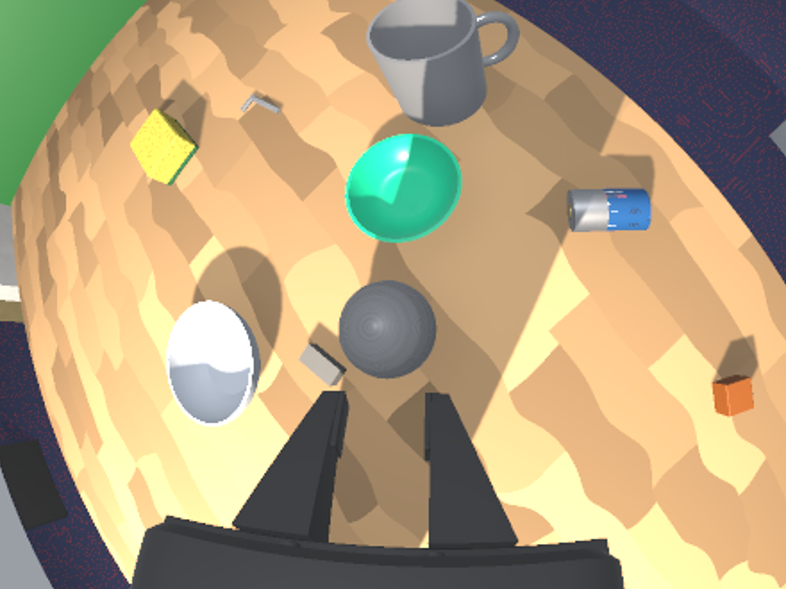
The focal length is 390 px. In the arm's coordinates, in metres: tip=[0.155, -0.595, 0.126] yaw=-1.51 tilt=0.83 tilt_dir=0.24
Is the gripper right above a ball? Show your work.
Ball: at (386, 329)
Spot straight below the gripper: (456, 370)
Error right in the image ≈ -0.034 m
Error up in the image ≈ 0.029 m
Image right, in the arm's axes = (cos(yaw), sin(yaw)) = (cos(-1.51), sin(-1.51)) = (0.061, -0.998)
Image up, in the arm's axes = (-sin(yaw), cos(yaw)) = (0.998, 0.061)
Move = error right · image right + error up · image up = -0.034 · (0.061, -0.998) + 0.029 · (0.998, 0.061) = (0.027, 0.036) m
Goal = tip + move = (0.155, -0.595) + (0.027, 0.036) = (0.182, -0.559) m
Length of the move = √(0.027² + 0.036²) = 0.045 m
Lined up (within 0.02 m)? 0.045 ≥ 0.02, so no
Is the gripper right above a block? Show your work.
Block: at (322, 365)
Spot straight below the gripper: (456, 370)
Error right in the image ≈ -0.108 m
Error up in the image ≈ 0.003 m
Image right, in the arm's axes = (cos(yaw), sin(yaw)) = (cos(-1.51), sin(-1.51)) = (0.061, -0.998)
Image up, in the arm's axes = (-sin(yaw), cos(yaw)) = (0.998, 0.061)
Move = error right · image right + error up · image up = -0.108 · (0.061, -0.998) + 0.003 · (0.998, 0.061) = (-0.004, 0.108) m
Goal = tip + move = (0.155, -0.595) + (-0.004, 0.108) = (0.151, -0.487) m
Length of the move = √((-0.004)² + 0.108²) = 0.108 m
Lined up (within 0.02 m)? 0.108 ≥ 0.02, so no
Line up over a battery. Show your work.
Battery: at (608, 209)
Spot straight below the gripper: (456, 370)
Error right in the image ≈ 0.116 m
Error up in the image ≈ 0.119 m
Image right, in the arm's axes = (cos(yaw), sin(yaw)) = (cos(-1.51), sin(-1.51)) = (0.061, -0.998)
Image up, in the arm's axes = (-sin(yaw), cos(yaw)) = (0.998, 0.061)
Move = error right · image right + error up · image up = 0.116 · (0.061, -0.998) + 0.119 · (0.998, 0.061) = (0.126, -0.109) m
Goal = tip + move = (0.155, -0.595) + (0.126, -0.109) = (0.281, -0.704) m
Length of the move = √(0.126² + (-0.109)²) = 0.167 m
Lined up already (within 0.02 m)? 0.167 ≥ 0.02, so no
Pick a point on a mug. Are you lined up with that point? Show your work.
Mug: at (445, 75)
Spot straight below the gripper: (456, 370)
Error right in the image ≈ 0.003 m
Error up in the image ≈ 0.216 m
Image right, in the arm's axes = (cos(yaw), sin(yaw)) = (cos(-1.51), sin(-1.51)) = (0.061, -0.998)
Image up, in the arm's axes = (-sin(yaw), cos(yaw)) = (0.998, 0.061)
Move = error right · image right + error up · image up = 0.003 · (0.061, -0.998) + 0.216 · (0.998, 0.061) = (0.216, 0.010) m
Goal = tip + move = (0.155, -0.595) + (0.216, 0.010) = (0.371, -0.585) m
Length of the move = √(0.216² + 0.010²) = 0.216 m
Lined up (within 0.02 m)? 0.216 ≥ 0.02, so no
